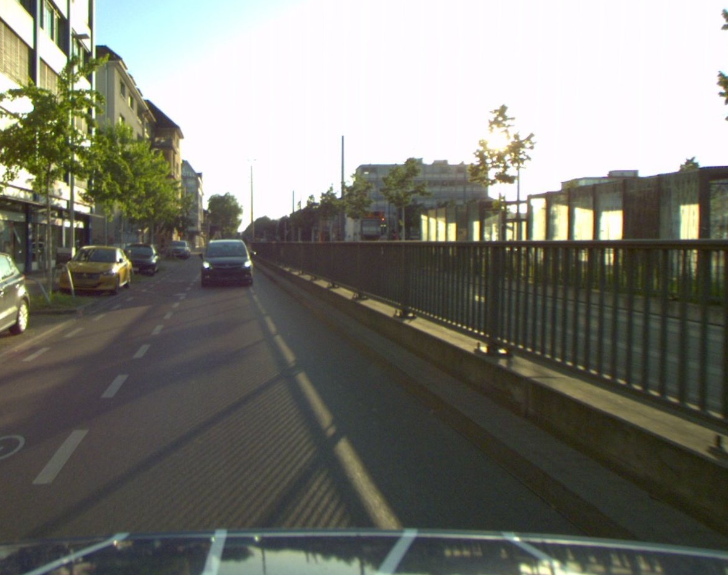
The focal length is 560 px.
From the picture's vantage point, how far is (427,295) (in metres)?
6.86

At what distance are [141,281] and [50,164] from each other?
9.90 meters

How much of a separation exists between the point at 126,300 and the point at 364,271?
8815mm

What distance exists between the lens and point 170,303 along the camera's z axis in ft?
47.5

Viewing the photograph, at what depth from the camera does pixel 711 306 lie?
3260 millimetres

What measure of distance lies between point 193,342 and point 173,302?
6.31 meters

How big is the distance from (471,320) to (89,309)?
10058 millimetres

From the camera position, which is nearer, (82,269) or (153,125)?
(82,269)

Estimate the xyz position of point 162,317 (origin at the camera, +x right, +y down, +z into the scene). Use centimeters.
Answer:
(-451, 70, 1186)

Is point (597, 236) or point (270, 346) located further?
point (597, 236)

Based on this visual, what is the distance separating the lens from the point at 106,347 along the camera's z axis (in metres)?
8.50

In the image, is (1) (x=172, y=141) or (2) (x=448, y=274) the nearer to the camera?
(2) (x=448, y=274)

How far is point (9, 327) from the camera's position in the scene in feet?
25.7

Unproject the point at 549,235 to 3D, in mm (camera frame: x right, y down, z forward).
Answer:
(5674, -1759, 20452)

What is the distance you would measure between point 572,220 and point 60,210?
75.8 feet

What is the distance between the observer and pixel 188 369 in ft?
23.9

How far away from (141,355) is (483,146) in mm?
14701

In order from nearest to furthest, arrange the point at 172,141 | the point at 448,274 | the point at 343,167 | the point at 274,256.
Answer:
the point at 448,274, the point at 274,256, the point at 343,167, the point at 172,141

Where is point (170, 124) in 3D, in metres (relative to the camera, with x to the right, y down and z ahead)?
(-22.81, -19.18, 61.70)

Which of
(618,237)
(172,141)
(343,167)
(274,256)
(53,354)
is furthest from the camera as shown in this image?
(172,141)

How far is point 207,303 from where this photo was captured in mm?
14507

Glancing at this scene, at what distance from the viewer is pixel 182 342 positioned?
29.4ft

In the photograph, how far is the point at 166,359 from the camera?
768 centimetres
